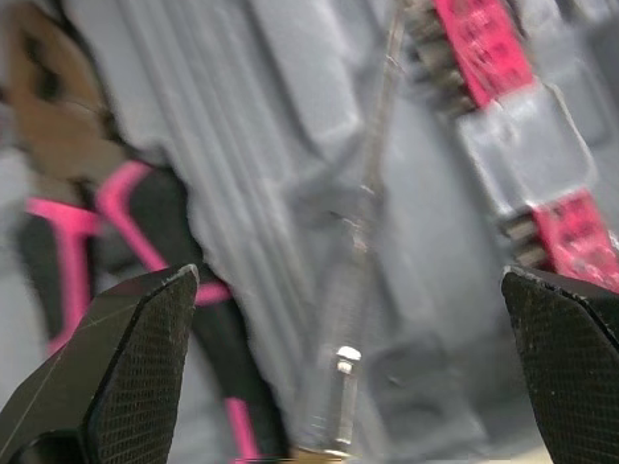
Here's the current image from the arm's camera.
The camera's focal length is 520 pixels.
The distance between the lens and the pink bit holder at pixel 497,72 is 14.4 cm.
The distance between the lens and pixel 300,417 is 12.7 cm.
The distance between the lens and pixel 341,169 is 14.6 cm.
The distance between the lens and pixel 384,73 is 14.8 cm.
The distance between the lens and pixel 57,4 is 14.6 cm.
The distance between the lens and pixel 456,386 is 14.3 cm.
